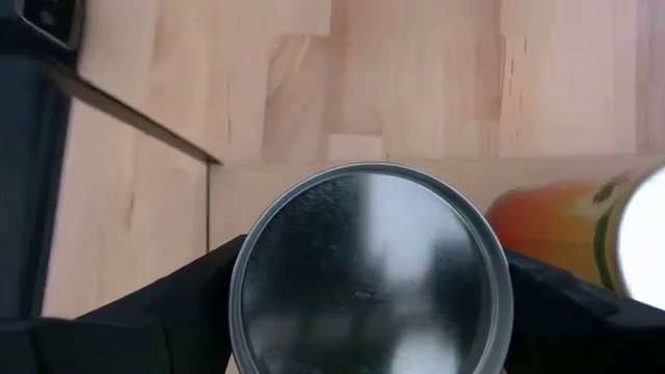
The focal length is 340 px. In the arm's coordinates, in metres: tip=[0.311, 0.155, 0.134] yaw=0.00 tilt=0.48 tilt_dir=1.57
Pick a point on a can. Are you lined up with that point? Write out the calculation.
Can: at (371, 272)
Where the gripper would land: (362, 246)
Error right in the picture ≈ -0.001 m
Error up in the picture ≈ -0.005 m
Picture right, in the arm's axes = (cos(yaw), sin(yaw)) = (cos(0.00), sin(0.00)) = (1.000, 0.000)
Picture up, in the arm's axes = (-sin(yaw), cos(yaw)) = (0.000, 1.000)
Move = error right · picture right + error up · picture up = -0.001 · (1.000, 0.000) + (-0.005) · (0.000, 1.000) = (-0.001, -0.005) m
New position = tip + move = (0.311, 0.155) + (-0.001, -0.005) = (0.310, 0.150) m
Length of the move = √((-0.001)² + (-0.005)²) = 0.005 m
Lined up (within 0.02 m)? 0.005 < 0.02, so yes
